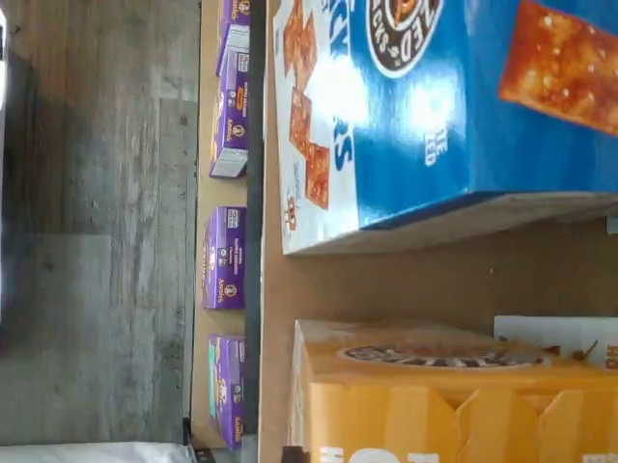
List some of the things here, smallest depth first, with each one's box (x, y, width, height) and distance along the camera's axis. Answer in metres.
blue cracker box: [272, 0, 346, 254]; 0.171 m
white box: [494, 315, 124, 54]; 0.276 m
purple box: [202, 206, 44, 104]; 0.774 m
purple box: [209, 335, 35, 114]; 0.780 m
purple box: [210, 51, 39, 126]; 0.801 m
purple box: [216, 0, 34, 76]; 0.821 m

